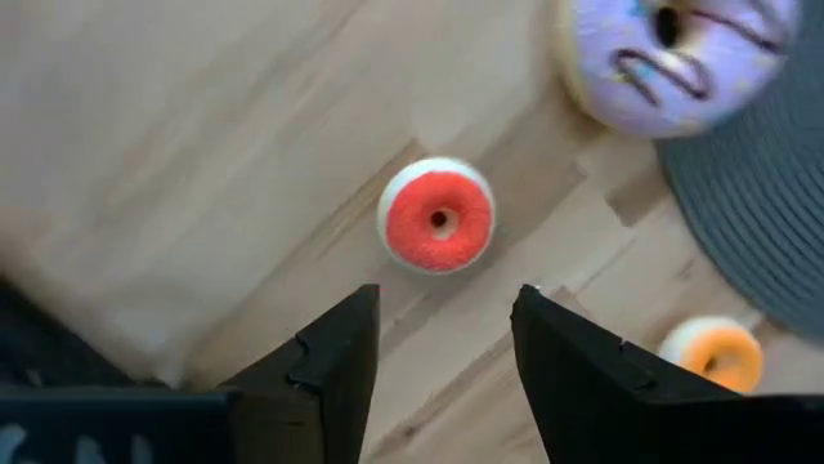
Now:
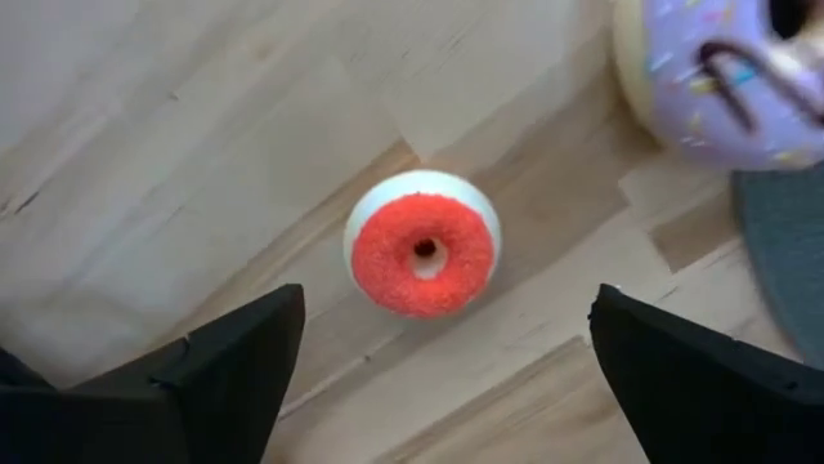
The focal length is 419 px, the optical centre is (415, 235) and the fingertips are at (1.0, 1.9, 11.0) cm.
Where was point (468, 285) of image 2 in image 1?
[475, 239]
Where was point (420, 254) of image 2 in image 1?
[435, 224]
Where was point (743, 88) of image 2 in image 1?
[646, 79]
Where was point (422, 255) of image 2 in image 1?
[437, 225]
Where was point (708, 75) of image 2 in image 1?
[622, 72]
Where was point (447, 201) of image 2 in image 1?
[454, 175]
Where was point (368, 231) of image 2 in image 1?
[398, 202]
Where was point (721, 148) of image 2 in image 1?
[640, 120]
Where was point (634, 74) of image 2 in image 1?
[573, 75]
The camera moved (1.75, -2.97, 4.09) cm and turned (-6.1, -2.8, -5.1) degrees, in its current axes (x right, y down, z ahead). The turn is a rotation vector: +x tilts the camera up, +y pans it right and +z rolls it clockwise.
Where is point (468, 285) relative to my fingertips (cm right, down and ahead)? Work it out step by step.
Match in image 1: (475, 239)
Lens distortion: small
Corrected for the turn = (475, 239) rotated by (6.1, 2.8, 5.1) degrees = (498, 200)
Disparity in y = 200 - 285 = -85 px
Pixels from centre = 200 - 235 = -35 px
Depth = (focal length * move down - pixels from centre * move ahead) / disparity = (419 * (-2.97) - (-35) * 4.09) / (-85) = (-1244.43 - (-143.15)) / (-85) = -1101.28 / (-85) = 13.0 cm
Right of the camera = (x - centre x) * depth / focal length = (468 - 415) * 13.0 / 419 = 1.6 cm
Down from the camera = (y - centre y) * depth / focal length = (285 - 235) * 13.0 / 419 = 1.6 cm
From the fingertips = (right, down, depth) - fingertips = (1.6, 1.6, 13.0) - (1.0, 1.9, 11.0) = (0.6, -0.3, 2.0) cm
If I closed now, would that point be between the fingertips? no
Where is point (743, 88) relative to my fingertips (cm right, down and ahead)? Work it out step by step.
Match in image 1: (646, 79)
Lens distortion: small
Corrected for the turn = (646, 79) rotated by (6.1, 2.8, 5.1) degrees = (701, 44)
Disparity in y = 44 - 88 = -44 px
Pixels from centre = 44 - 235 = -191 px
Depth = (focal length * move down - pixels from centre * move ahead) / disparity = (419 * (-2.97) - (-191) * 4.09) / (-44) = (-1244.43 - (-781.19)) / (-44) = -463.24 / (-44) = 10.5 cm
Right of the camera ~ 8.4 cm
Down from the camera ~ -3.7 cm
From the fingertips = (right, down, depth) - fingertips = (8.4, -3.7, 10.5) - (1.0, 1.9, 11.0) = (7.4, -5.6, -0.5) cm
If I closed now, would that point be between the fingertips? no
